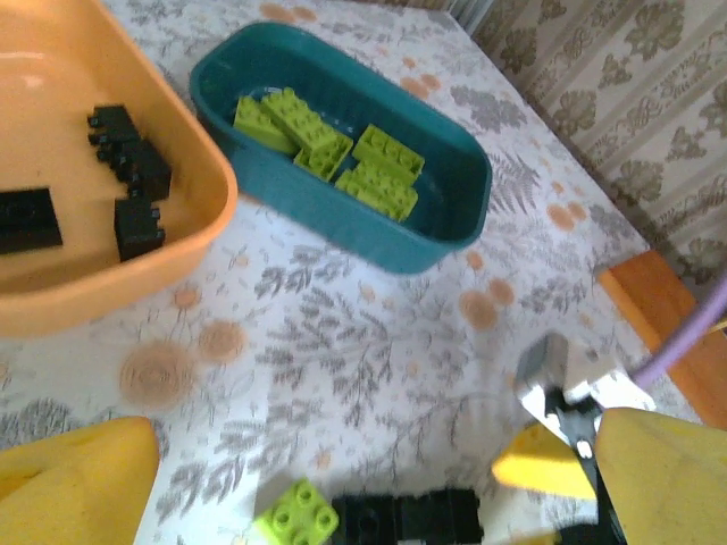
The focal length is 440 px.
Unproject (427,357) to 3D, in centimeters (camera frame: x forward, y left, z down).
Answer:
(34.4, -4.7, 6.5)

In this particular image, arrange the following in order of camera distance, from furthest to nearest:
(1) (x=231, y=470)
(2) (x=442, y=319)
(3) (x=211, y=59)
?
1. (2) (x=442, y=319)
2. (3) (x=211, y=59)
3. (1) (x=231, y=470)

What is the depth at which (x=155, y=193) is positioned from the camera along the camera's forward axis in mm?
303

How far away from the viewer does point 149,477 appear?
0.301ft

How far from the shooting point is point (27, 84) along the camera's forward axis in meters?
0.32

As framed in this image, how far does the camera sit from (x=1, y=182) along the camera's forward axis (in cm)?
27.4

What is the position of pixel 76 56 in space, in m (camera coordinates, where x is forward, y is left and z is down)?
(0.331, 0.220, -0.164)

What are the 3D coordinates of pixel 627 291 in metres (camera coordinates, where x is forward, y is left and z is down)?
(0.476, -0.282, 0.020)

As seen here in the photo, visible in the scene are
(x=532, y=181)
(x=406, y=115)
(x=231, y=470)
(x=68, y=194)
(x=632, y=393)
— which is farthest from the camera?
(x=532, y=181)

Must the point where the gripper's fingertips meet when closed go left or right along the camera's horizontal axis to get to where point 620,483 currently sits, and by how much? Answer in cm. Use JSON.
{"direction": "right", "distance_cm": 4.8}

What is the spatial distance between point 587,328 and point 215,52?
1.369 feet

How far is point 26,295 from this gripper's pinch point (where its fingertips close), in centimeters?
18.0

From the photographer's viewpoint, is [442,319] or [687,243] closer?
[442,319]

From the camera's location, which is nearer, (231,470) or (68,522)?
(68,522)

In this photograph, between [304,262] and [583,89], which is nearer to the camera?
[304,262]

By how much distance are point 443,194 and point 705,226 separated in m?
0.40

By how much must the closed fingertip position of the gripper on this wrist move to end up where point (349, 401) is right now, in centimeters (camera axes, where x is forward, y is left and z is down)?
(20.5, 1.4, 5.2)

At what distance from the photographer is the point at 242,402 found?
0.27 meters

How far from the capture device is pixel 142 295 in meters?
0.27

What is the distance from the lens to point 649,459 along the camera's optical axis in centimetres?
7.7

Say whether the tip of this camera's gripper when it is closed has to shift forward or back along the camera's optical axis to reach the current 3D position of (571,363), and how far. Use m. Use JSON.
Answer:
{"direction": "forward", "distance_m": 0.107}

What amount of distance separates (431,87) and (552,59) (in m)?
0.24

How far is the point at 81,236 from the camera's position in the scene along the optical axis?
0.28m

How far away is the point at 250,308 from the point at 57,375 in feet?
0.38

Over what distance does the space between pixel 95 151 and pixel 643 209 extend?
0.68 m

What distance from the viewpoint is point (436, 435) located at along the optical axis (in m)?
0.31

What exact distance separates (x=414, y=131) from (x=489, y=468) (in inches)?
11.85
